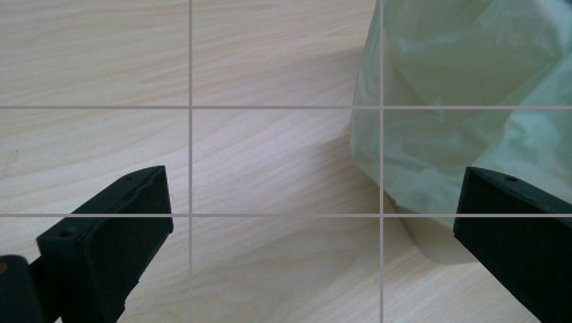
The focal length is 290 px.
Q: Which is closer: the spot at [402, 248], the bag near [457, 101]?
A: bag near [457, 101]
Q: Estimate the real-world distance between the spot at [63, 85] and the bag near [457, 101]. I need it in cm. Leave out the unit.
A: 26.5
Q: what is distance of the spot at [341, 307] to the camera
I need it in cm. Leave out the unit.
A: 18.0
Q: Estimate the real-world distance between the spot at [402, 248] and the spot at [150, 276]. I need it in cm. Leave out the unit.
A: 16.5
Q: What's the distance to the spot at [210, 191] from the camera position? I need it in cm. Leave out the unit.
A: 20.0
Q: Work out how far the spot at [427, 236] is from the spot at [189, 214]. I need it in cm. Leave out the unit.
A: 15.9
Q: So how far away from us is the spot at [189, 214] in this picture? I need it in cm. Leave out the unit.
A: 19.1
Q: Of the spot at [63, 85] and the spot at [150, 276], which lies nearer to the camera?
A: spot at [150, 276]
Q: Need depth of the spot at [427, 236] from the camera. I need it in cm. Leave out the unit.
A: 19.6
